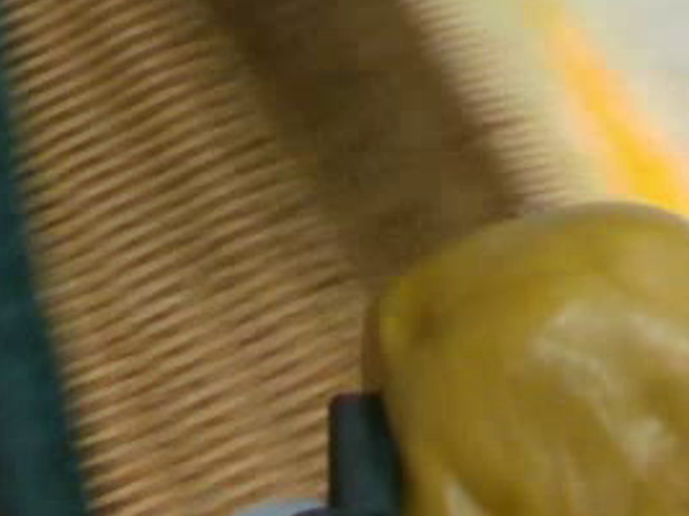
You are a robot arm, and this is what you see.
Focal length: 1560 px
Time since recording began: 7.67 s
Please compare the point at x=677, y=426 and the point at x=427, y=39 and say which is nearer to the camera.
point at x=677, y=426
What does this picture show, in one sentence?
It is a blurry close-up of a glossy yellowish-green rounded object in front of a tan, ribbed surface.
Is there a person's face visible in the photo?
No, there isn't.
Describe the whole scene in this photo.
A shiny, yellowish-green rounded object fills the lower right, with a small dark piece beside it at the bottom edge. Behind it is a tan, ribbed, woven-looking surface crossed by a brown shadowy band. A dark green strip runs along the left edge, and a blurry pale area with a bright orange-yellow streak is at the upper right.
How far is it from the point at x=207, y=130 over to the point at pixel x=243, y=248? Report lengths in centimetres. Number only.
3
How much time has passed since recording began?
7.67 seconds have passed since recording began.
